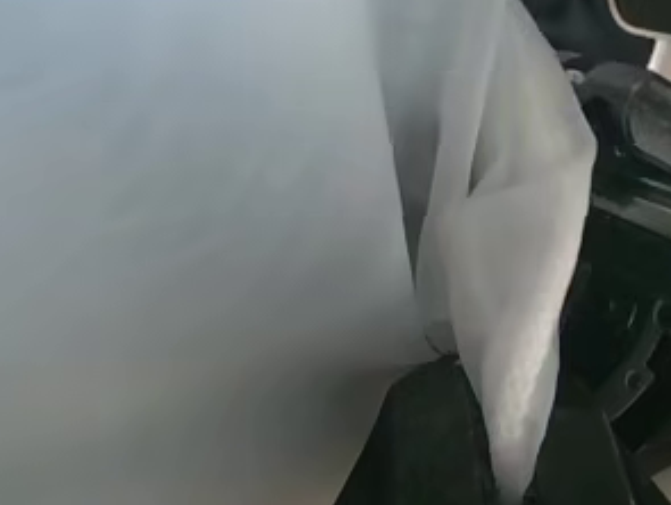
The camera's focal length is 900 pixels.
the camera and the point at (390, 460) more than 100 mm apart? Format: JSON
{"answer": false}

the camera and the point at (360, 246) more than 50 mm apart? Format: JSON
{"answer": true}

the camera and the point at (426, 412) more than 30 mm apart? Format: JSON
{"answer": true}

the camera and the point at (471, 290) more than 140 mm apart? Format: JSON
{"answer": false}

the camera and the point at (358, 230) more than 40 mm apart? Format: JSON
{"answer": true}

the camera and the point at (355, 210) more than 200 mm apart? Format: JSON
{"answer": false}

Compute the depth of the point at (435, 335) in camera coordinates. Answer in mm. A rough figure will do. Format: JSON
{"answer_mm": 84}

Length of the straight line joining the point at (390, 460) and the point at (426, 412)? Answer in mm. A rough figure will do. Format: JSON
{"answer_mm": 5}

